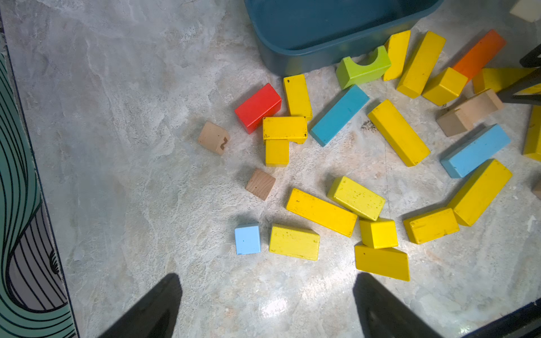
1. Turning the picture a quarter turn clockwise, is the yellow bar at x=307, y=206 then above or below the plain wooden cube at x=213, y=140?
Below.
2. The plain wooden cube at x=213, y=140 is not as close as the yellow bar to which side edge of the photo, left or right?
Right.
